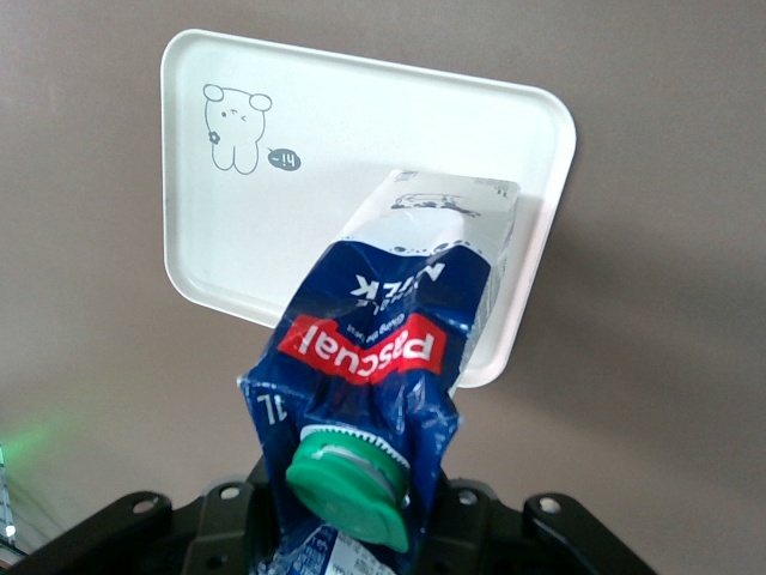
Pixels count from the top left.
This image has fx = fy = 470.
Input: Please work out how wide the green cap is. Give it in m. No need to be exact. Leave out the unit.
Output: 0.03
